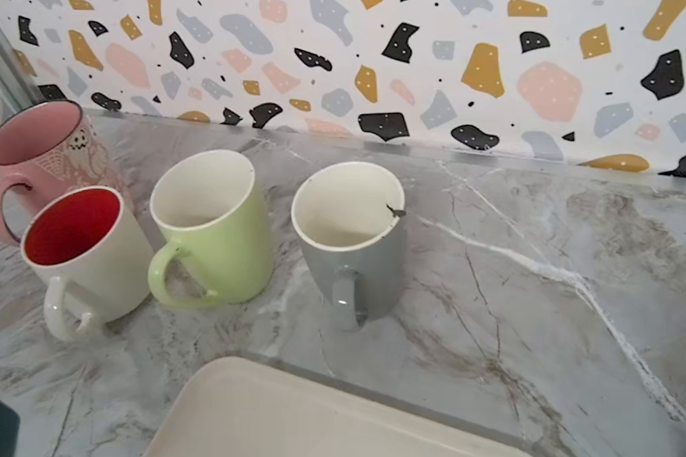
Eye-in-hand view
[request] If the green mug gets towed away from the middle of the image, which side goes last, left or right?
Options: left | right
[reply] right
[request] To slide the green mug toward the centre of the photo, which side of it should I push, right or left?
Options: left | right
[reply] left
